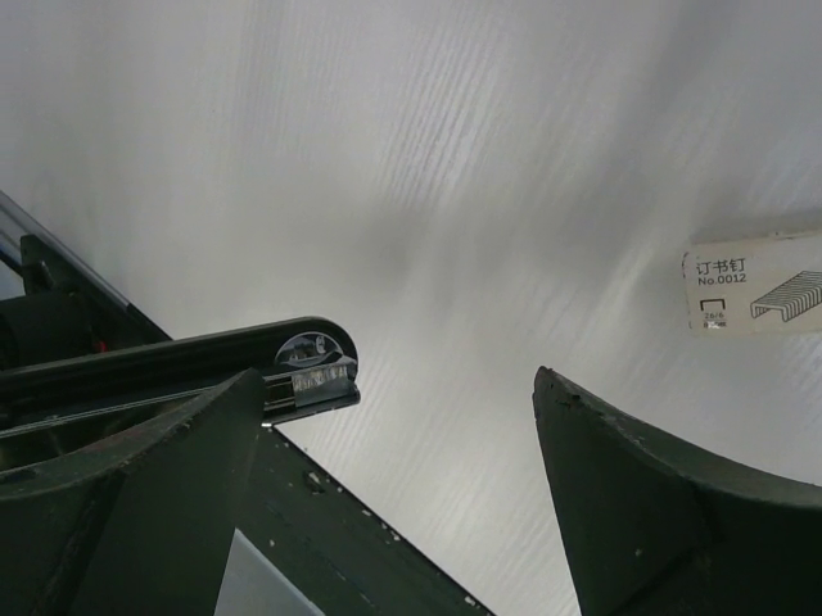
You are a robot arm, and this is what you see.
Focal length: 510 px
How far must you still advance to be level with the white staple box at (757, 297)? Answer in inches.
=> 0.8 inches
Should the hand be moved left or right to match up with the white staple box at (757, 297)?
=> right
